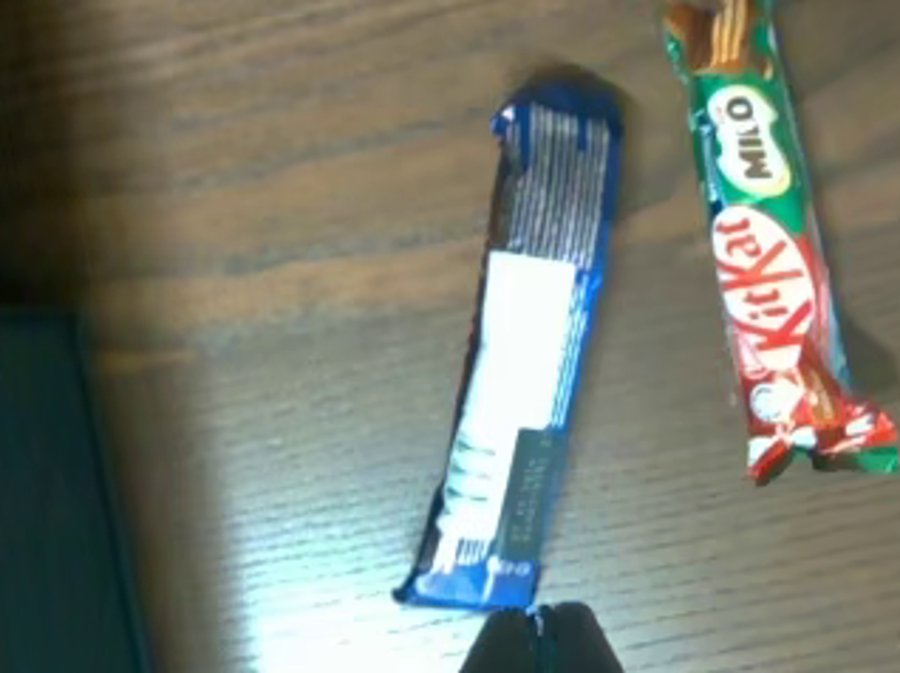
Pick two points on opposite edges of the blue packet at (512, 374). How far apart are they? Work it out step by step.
Real size ≈ 14.1 cm
Edges: (465, 605), (573, 79)
Size in pixels = √((573 − 465)² + (605 − 79)²) = 537 px
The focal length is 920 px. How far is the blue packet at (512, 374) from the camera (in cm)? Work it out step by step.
Distance from the camera = focal length × real size ÷ size in pixels = 920 × 14.1 ÷ 537 = 24.2 cm
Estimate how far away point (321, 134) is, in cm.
25.3
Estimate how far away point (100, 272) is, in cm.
26.1
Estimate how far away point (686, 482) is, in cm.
25.2
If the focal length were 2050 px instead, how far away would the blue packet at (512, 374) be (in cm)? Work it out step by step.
Distance from the camera = focal length × real size ÷ size in pixels = 2050 × 14.1 ÷ 537 = 53.8 cm
